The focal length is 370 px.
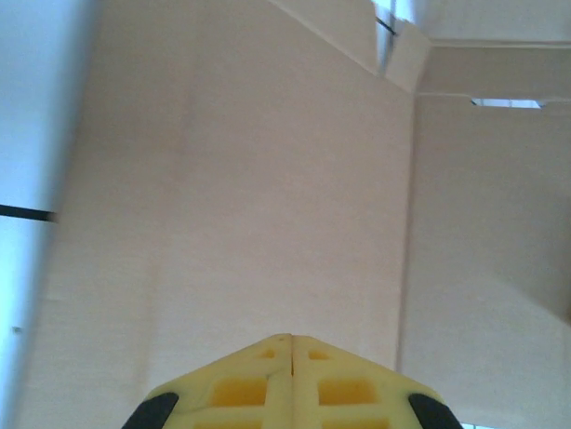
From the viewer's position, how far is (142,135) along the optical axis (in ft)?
0.57

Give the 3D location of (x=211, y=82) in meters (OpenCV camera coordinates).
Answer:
(-0.040, -0.071, 0.199)

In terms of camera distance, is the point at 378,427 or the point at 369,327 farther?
the point at 369,327

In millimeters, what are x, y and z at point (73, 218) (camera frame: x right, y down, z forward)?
(-88, 2, 151)

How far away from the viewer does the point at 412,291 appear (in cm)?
30.8

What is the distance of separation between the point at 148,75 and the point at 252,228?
0.312 feet

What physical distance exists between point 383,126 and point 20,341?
0.909 feet

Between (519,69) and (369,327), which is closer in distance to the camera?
(369,327)

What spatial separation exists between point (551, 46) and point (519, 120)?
7.4 centimetres

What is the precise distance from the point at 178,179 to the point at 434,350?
0.813 ft

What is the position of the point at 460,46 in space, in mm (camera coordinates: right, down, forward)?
(171, -163, 359)

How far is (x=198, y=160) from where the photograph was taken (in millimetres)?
192

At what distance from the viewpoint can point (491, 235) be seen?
31.4 centimetres

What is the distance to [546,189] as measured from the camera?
12.62 inches

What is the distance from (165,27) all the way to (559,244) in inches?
13.27

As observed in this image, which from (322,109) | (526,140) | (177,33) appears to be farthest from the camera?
(526,140)

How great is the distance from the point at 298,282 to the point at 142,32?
162 mm

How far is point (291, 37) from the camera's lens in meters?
0.24

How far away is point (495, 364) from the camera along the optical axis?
29.6cm

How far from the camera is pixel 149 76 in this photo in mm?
176

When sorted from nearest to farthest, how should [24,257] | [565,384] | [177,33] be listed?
[24,257] < [177,33] < [565,384]

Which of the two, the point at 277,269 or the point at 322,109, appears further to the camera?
the point at 322,109

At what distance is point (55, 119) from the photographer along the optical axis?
0.15 m
